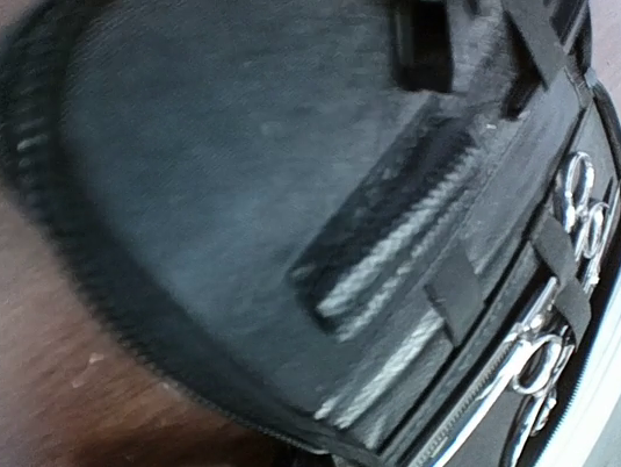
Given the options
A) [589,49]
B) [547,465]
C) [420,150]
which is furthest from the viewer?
[547,465]

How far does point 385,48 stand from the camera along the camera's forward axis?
86 mm

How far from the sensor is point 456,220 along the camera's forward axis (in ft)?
0.322

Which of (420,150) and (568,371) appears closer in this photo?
(420,150)

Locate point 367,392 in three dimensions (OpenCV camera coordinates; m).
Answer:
(0.015, 0.040, 0.094)

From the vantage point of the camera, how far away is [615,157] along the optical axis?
0.567 ft

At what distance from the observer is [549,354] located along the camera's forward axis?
0.434 feet

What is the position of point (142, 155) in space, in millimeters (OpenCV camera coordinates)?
(-30, -14, 64)

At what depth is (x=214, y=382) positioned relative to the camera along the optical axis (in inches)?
2.94

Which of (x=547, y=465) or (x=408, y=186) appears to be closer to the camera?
(x=408, y=186)

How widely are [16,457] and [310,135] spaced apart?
9.5 cm

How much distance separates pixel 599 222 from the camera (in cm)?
15.4

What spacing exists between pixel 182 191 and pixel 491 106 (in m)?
0.091

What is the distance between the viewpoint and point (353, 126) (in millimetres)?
84

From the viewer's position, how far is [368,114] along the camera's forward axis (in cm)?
8.6

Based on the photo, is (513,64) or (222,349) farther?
(513,64)

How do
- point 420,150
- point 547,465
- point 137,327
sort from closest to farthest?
point 137,327, point 420,150, point 547,465

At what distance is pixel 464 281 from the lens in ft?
0.349

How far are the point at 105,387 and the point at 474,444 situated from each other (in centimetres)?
12.1

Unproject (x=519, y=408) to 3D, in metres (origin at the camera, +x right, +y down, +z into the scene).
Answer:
(0.085, 0.069, 0.132)

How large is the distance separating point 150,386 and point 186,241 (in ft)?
0.106

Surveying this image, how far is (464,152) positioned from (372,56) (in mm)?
33
